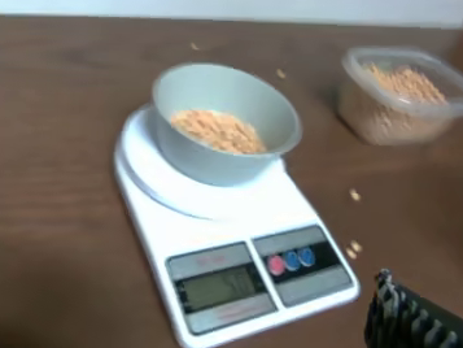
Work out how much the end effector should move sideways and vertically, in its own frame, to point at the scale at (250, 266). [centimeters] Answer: To line the gripper up with the scale at (250, 266) in its own frame, it should move 5.6 cm right and 13.3 cm down.
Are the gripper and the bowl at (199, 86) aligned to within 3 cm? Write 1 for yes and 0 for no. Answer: 0
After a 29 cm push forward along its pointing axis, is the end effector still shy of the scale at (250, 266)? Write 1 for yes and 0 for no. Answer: 0
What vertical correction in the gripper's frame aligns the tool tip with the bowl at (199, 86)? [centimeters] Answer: For the arm to point straight at the bowl at (199, 86), its up/down shift in the tool frame is 3.6 cm down.
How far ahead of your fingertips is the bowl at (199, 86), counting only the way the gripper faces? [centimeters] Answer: Ignoring sideways offset, the bowl at (199, 86) is ahead of the fingertips along the gripper's axis by 29.4 cm.
